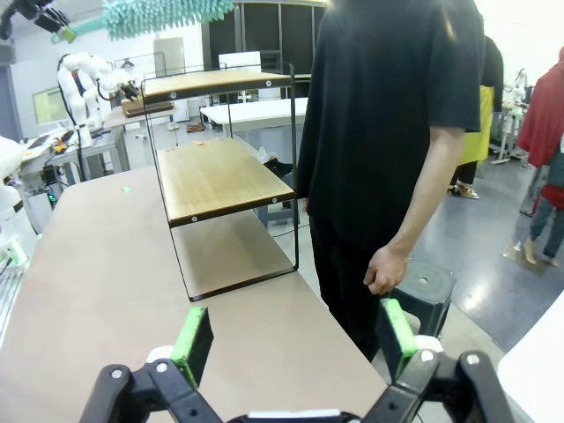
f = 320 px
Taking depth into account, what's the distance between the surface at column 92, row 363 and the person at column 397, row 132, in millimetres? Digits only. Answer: 650
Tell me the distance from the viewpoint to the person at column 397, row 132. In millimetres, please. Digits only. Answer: 545
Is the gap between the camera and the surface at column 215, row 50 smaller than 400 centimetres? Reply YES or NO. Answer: NO.
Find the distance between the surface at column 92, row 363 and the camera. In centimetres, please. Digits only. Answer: 39.2
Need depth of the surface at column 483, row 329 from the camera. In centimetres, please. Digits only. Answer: 134.1
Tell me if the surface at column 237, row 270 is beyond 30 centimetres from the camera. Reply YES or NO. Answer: YES.
